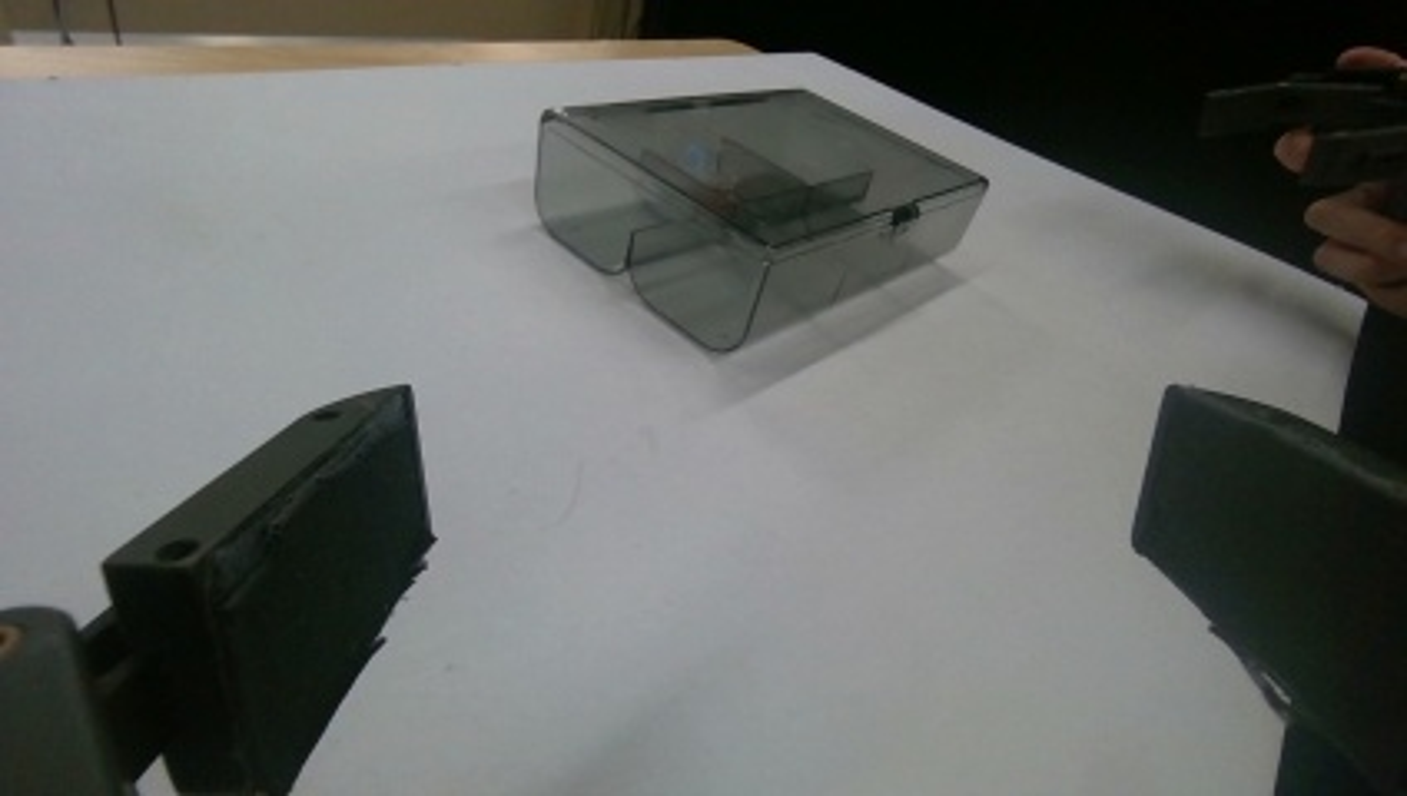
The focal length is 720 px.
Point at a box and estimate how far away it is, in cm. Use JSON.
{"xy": [754, 200], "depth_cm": 26.4}
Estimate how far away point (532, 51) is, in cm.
58.1
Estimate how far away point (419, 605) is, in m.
0.165
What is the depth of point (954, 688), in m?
0.182
